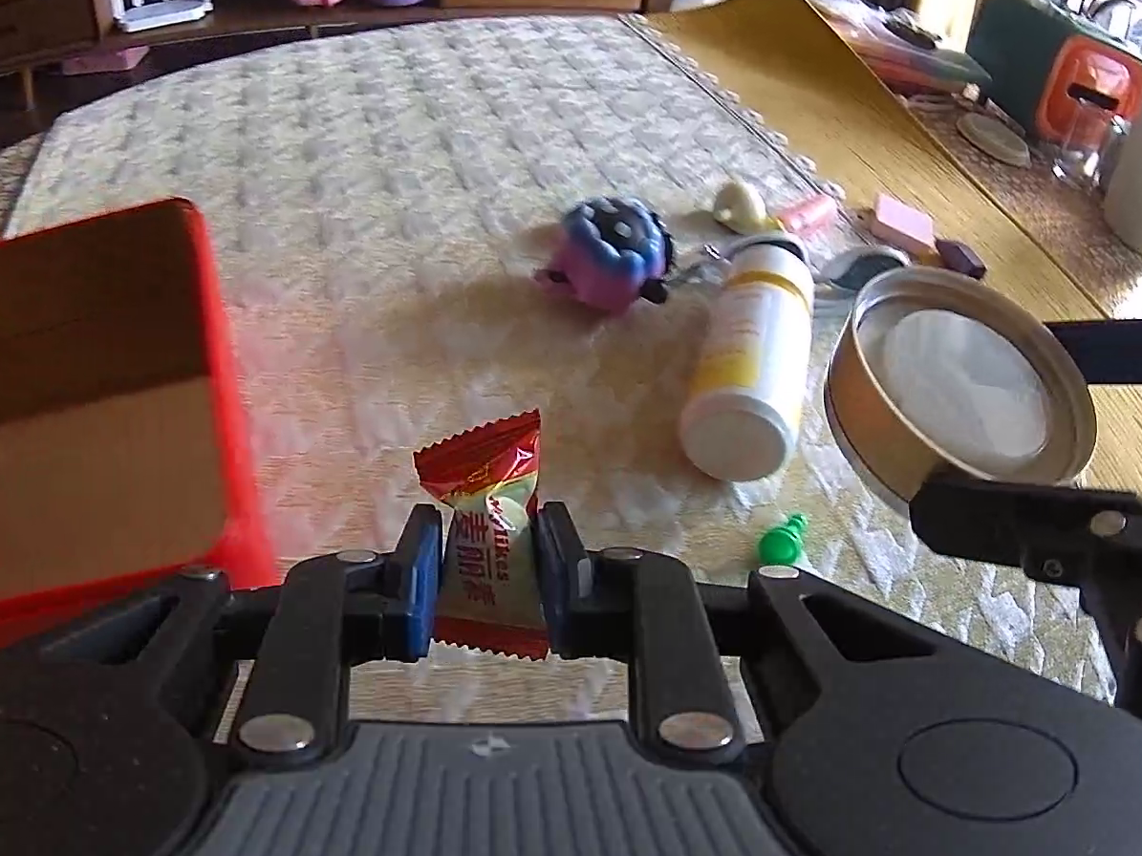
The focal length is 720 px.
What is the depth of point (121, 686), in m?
0.061
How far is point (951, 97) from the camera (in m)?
0.595
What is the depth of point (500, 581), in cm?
13.9
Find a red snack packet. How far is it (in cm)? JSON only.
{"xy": [482, 471], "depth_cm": 14.5}
